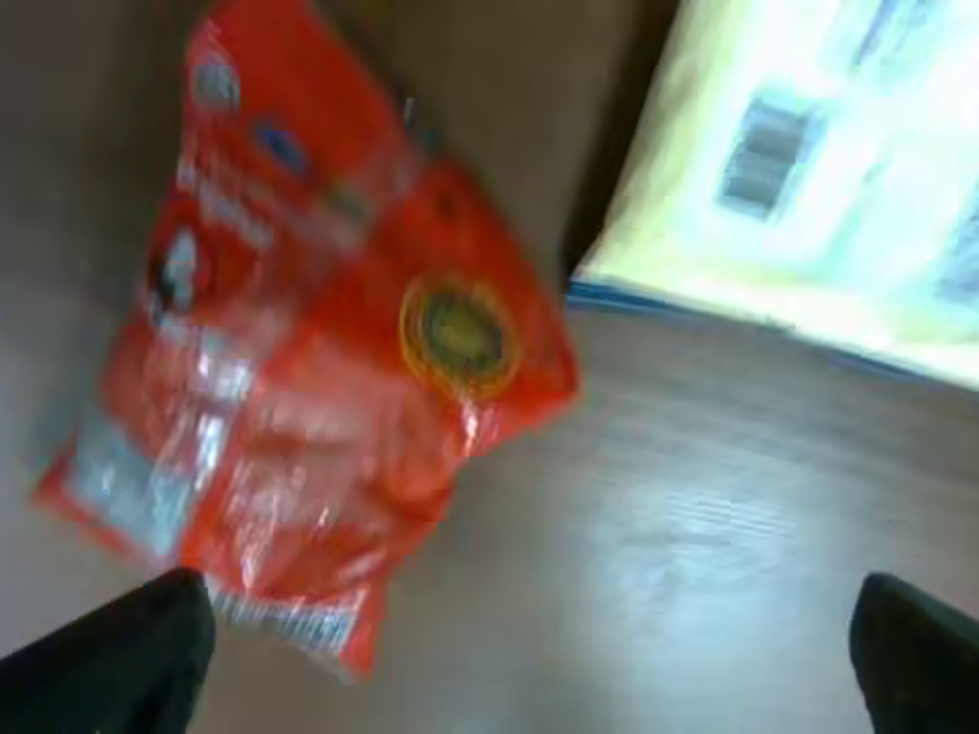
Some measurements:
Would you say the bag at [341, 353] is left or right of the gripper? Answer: left
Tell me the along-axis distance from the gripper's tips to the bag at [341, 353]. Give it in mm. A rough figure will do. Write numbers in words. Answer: sixty-six millimetres
